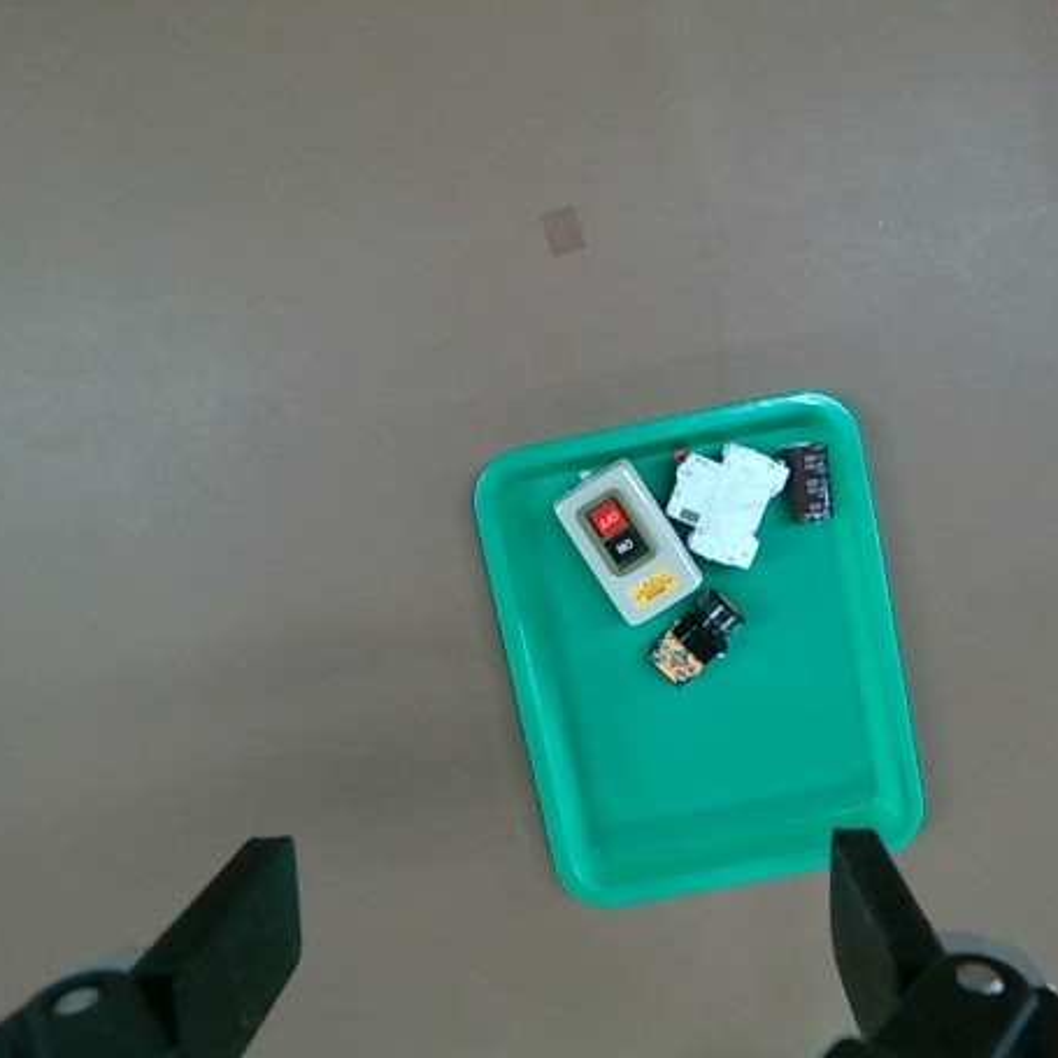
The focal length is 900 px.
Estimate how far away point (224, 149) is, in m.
0.604
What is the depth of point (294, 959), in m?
0.150
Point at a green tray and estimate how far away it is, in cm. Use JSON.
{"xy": [719, 780], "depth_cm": 65.4}
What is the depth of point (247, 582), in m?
0.641
